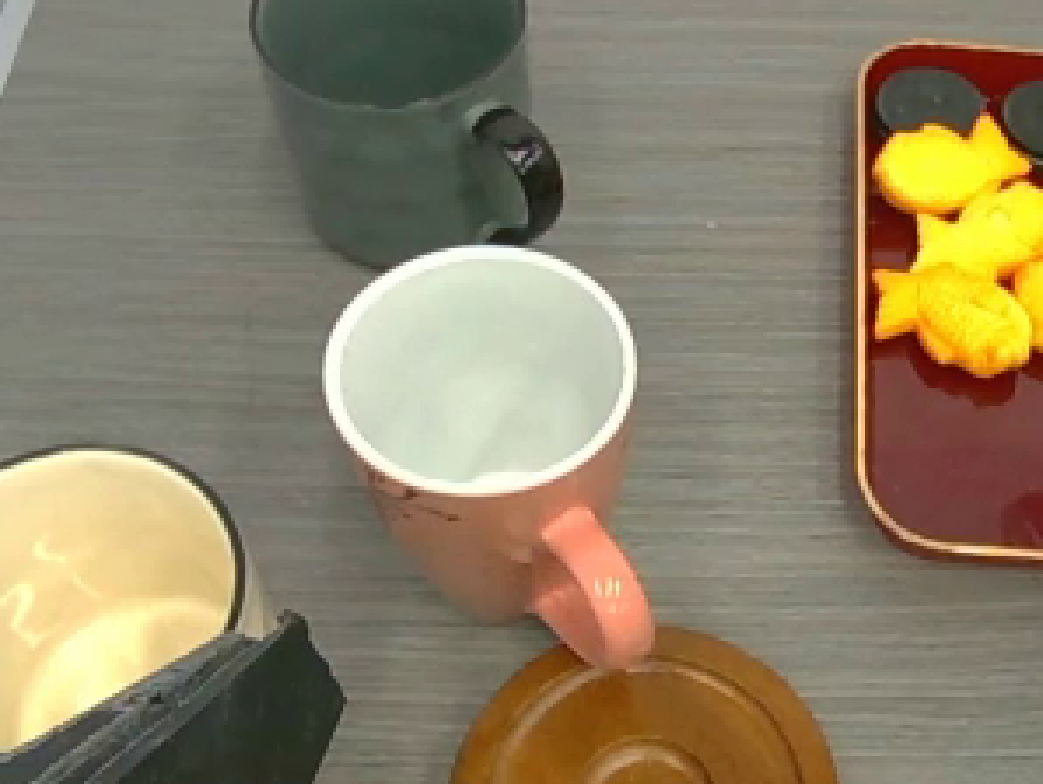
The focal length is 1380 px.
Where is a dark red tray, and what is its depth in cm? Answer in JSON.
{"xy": [981, 467], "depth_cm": 47.4}
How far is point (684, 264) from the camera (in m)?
0.514
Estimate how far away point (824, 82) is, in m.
0.571
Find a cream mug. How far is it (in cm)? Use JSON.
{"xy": [64, 572], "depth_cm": 37.8}
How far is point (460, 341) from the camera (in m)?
0.398
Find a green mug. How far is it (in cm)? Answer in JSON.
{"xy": [390, 29], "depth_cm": 49.1}
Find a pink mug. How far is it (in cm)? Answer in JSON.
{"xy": [484, 358], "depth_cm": 40.6}
